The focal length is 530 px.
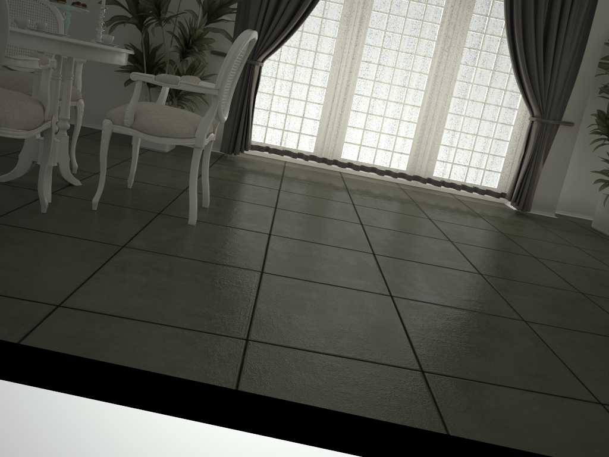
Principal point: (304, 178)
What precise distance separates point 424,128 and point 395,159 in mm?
413

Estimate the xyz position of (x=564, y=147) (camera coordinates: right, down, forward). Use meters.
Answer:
(2.61, -0.32, 5.27)

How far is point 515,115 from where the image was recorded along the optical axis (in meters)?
5.17

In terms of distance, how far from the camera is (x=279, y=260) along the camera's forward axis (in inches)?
98.6

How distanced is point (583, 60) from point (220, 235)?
4.23m

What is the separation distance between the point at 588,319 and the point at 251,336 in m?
1.76

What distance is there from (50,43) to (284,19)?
8.70 ft

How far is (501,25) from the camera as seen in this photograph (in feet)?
16.4

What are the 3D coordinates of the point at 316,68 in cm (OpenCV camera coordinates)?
(11, -106, 503)

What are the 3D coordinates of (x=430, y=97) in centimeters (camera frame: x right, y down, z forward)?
(122, -79, 508)

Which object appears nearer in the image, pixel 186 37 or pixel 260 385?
pixel 260 385

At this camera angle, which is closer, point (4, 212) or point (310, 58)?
point (4, 212)

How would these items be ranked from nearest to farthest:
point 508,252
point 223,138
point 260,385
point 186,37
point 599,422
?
point 260,385 → point 599,422 → point 508,252 → point 186,37 → point 223,138

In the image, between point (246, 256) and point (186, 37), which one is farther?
point (186, 37)

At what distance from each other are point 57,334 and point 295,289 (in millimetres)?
957

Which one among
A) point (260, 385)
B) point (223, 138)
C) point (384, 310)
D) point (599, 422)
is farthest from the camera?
point (223, 138)

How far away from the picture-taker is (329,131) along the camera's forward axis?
5211 millimetres

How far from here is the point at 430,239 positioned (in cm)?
348

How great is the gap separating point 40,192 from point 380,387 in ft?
5.92

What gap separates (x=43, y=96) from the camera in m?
2.27

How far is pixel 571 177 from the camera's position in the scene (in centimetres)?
563

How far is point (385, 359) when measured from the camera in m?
1.76

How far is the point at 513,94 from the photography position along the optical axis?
16.7ft
